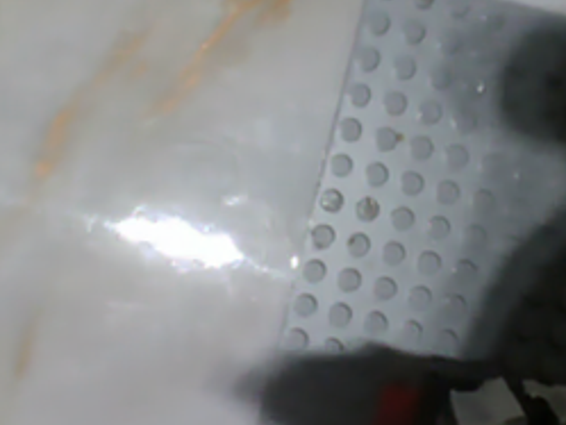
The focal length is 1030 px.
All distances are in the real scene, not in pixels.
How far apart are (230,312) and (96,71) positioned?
6.1cm

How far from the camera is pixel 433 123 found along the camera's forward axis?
223mm

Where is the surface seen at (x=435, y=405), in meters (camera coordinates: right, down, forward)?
(0.033, 0.042, 0.226)

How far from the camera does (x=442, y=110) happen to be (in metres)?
0.223

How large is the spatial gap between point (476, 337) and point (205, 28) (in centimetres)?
9.0

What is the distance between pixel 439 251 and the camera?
0.225 m

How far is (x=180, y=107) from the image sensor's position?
0.746 ft

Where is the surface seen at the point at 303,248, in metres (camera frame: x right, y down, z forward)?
(0.005, 0.008, 0.227)

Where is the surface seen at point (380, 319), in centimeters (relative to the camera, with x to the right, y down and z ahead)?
(2.2, 2.4, 22.6)

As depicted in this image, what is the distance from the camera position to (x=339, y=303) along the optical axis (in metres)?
0.227

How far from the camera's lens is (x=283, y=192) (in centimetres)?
22.7

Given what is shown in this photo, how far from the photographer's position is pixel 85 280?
0.758ft

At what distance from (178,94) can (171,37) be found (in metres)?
0.013

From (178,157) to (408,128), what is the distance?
0.051 metres

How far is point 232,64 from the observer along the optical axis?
0.741ft

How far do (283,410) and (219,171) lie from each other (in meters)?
0.055

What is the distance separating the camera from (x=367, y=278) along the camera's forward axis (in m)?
0.226

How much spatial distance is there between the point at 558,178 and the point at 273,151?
0.062 metres
